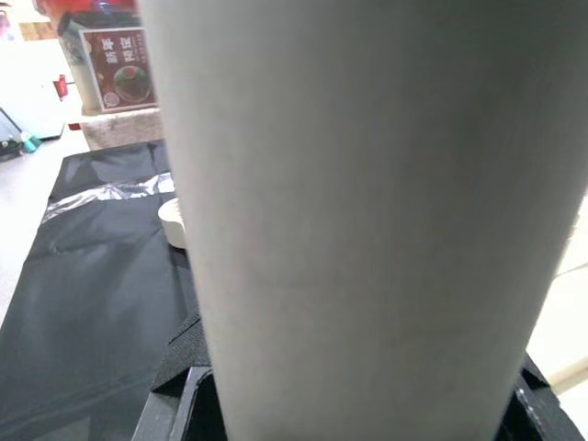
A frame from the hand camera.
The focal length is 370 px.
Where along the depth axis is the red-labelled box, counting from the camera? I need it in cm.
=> 85.9cm.
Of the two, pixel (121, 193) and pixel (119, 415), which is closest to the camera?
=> Pixel (119, 415).
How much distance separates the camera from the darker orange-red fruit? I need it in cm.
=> Not found.
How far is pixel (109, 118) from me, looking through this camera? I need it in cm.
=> 86.7cm.
